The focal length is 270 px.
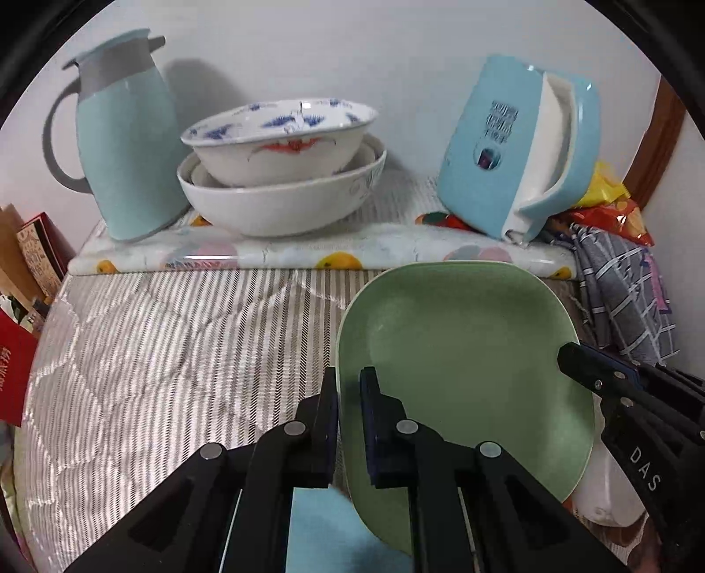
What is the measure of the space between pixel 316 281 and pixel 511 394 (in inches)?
6.56

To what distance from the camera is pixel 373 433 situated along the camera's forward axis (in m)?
0.078

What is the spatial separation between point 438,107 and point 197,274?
0.347 meters

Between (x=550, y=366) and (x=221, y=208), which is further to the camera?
(x=221, y=208)

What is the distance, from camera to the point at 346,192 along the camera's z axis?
0.602 ft

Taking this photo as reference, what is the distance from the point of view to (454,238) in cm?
22.7

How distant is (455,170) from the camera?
0.810 feet

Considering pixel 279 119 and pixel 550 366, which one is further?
pixel 279 119

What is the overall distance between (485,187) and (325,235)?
6.54 inches

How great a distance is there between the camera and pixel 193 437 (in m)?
0.145

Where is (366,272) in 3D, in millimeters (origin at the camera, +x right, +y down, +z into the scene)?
(16, -29, 227)

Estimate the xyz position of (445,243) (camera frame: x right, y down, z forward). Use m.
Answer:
(0.084, -0.055, 0.220)

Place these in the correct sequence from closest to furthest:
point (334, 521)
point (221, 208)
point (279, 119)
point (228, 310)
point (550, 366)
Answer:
1. point (334, 521)
2. point (550, 366)
3. point (221, 208)
4. point (228, 310)
5. point (279, 119)

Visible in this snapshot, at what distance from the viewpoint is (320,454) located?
7.1cm

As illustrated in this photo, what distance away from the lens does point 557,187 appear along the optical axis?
0.150 metres

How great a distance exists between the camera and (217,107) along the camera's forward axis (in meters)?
0.243

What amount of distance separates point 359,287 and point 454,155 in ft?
0.593

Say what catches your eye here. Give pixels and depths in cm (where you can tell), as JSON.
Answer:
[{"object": "blue kettle-like appliance", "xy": [516, 146], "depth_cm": 18.0}, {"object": "fruit-print board", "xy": [287, 254], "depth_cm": 21.1}, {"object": "larger white bowl", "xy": [282, 199], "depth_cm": 16.5}, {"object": "green square plate", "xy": [467, 353], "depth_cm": 14.6}, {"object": "light blue jug", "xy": [128, 146]}, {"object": "blue dish", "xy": [326, 529], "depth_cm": 10.5}]
